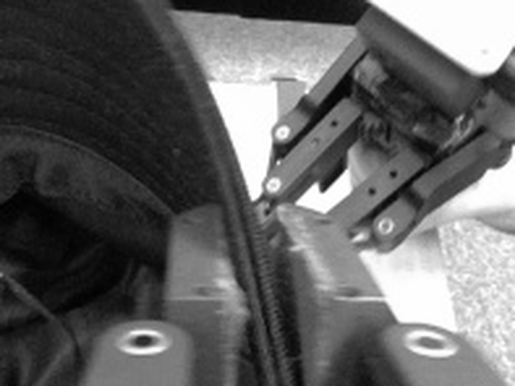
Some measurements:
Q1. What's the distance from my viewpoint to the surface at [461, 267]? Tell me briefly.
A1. Its depth is about 116.7 cm.

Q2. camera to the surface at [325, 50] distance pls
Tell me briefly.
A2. Roughly 136.8 cm.

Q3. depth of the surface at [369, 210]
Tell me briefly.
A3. About 20.8 cm from the camera.

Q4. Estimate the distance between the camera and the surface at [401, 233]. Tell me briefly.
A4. Maybe 20.7 cm.

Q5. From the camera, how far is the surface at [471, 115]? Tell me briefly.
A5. Looks like 20.8 cm.

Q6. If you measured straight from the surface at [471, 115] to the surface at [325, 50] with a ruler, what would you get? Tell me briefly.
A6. They're about 120.2 cm apart.

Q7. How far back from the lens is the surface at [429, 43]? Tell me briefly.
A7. About 19.0 cm from the camera.

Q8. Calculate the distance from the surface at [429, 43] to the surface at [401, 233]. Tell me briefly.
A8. Approximately 6.5 cm.

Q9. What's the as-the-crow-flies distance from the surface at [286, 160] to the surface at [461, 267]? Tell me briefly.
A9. About 103.3 cm, straight-line.

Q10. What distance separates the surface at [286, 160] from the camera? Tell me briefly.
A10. The camera is 22.5 cm from the surface at [286, 160].

